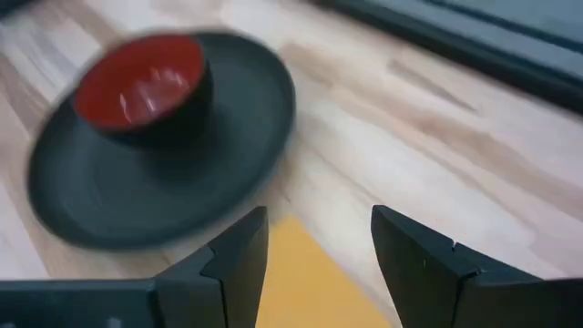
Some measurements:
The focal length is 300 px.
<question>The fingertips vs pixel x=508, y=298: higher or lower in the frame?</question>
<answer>Higher</answer>
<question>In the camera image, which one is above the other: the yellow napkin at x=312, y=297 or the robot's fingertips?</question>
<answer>The robot's fingertips</answer>
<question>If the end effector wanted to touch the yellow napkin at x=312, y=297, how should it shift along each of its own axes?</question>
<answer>Right by 0.3 centimeters; down by 9.4 centimeters; forward by 5.6 centimeters</answer>
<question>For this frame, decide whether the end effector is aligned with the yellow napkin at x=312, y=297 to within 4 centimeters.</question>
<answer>No</answer>
